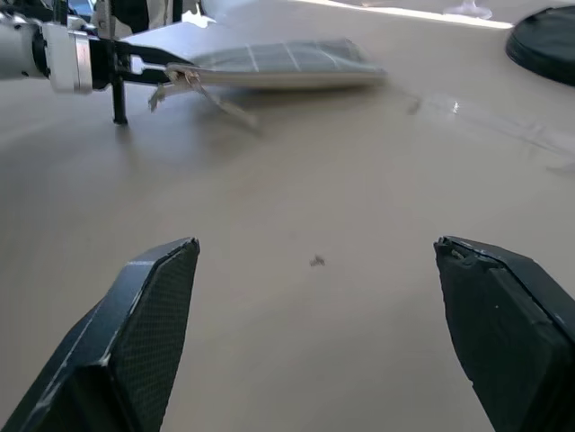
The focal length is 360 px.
The pouch near <279, 63> — depth?
(a) 38cm
(b) 18cm
=> (a)
Point <225, 124> — depth?
(a) 35cm
(b) 50cm
=> (a)
Point <488, 27> — depth?
(a) 49cm
(b) 25cm
(c) 13cm
=> (a)
Point <100, 58> — depth?
(a) 61cm
(b) 31cm
=> (b)
Point <499, 275> — depth?
(a) 7cm
(b) 11cm
(c) 17cm
=> (a)
Point <180, 267> — depth?
(a) 6cm
(b) 9cm
=> (b)
